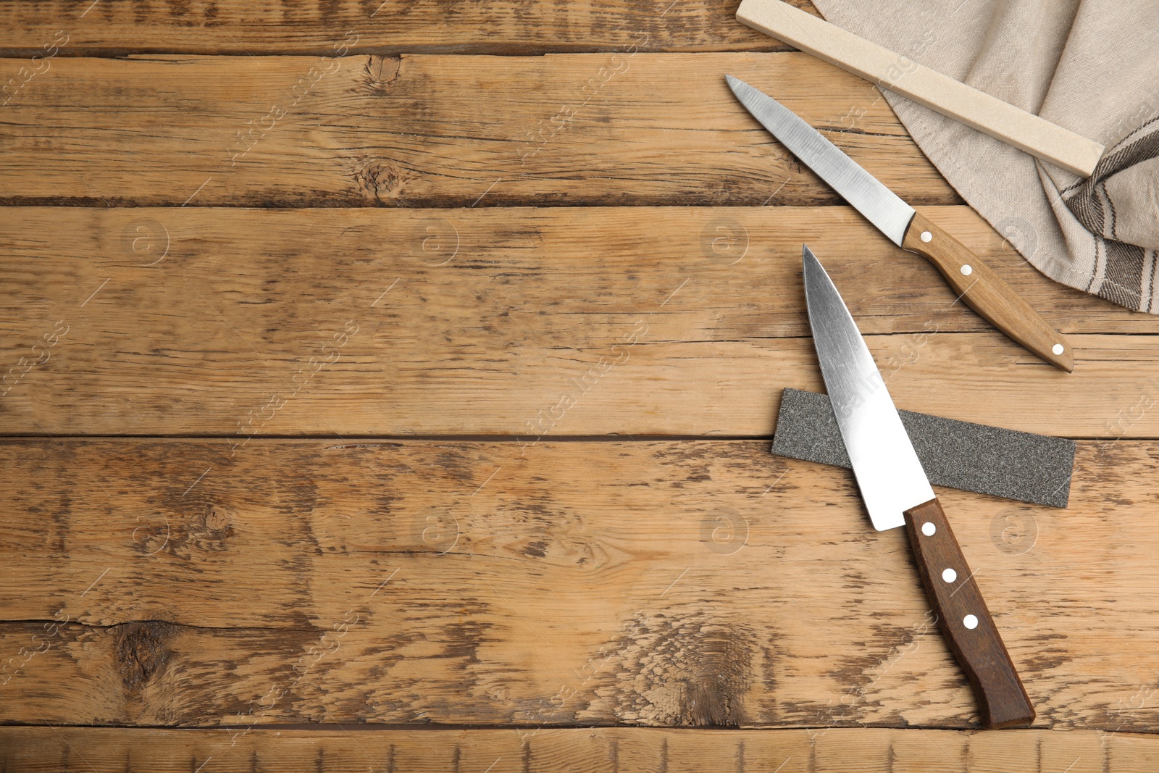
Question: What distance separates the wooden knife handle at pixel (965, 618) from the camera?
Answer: 42.7cm.

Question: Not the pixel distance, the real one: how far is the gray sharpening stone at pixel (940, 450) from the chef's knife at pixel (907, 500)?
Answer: 3.5cm.

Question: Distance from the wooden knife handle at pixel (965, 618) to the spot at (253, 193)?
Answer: 44.5cm.

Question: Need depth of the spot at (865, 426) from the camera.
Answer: 43.9cm.

